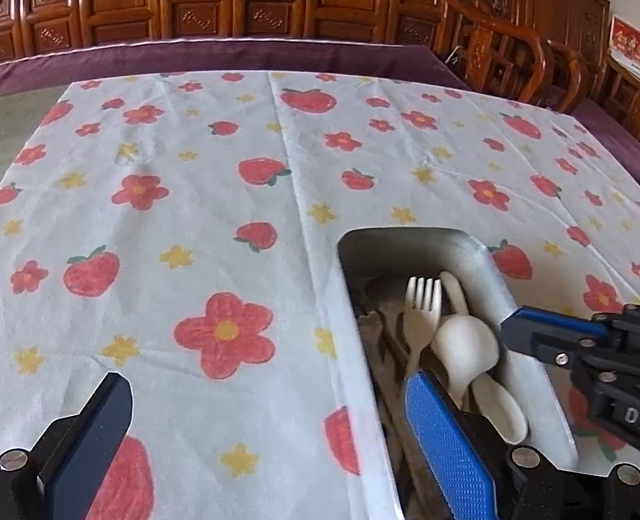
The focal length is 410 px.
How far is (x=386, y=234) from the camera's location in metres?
0.294

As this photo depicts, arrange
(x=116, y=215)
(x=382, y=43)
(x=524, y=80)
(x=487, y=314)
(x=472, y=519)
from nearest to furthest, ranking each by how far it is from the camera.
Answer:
1. (x=472, y=519)
2. (x=487, y=314)
3. (x=116, y=215)
4. (x=524, y=80)
5. (x=382, y=43)

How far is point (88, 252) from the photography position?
30.4 centimetres

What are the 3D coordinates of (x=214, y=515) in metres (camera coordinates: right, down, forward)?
(-0.055, 0.144, 0.190)

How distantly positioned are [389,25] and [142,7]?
78.2cm

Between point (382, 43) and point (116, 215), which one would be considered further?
point (382, 43)

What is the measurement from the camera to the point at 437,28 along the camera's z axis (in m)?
1.162

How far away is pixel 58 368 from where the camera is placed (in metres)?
0.229

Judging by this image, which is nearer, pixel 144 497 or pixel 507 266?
pixel 144 497

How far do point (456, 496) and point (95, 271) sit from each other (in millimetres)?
302

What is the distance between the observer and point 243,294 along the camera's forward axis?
29.9 centimetres

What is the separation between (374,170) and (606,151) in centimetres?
59.8

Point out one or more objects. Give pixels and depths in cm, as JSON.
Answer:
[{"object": "metal tray", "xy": [403, 238], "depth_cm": 30.0}, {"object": "white fork", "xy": [422, 307], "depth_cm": 27.3}, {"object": "round white spoon", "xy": [464, 341], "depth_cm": 25.6}, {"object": "flowered tablecloth", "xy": [204, 216], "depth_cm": 35.2}]

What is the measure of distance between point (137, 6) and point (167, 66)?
1.201 feet

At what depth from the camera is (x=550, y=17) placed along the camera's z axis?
116.6 cm

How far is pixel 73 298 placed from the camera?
0.269 m

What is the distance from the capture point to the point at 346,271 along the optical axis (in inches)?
12.16

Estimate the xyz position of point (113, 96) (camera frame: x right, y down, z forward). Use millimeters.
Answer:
(-295, -244, 504)
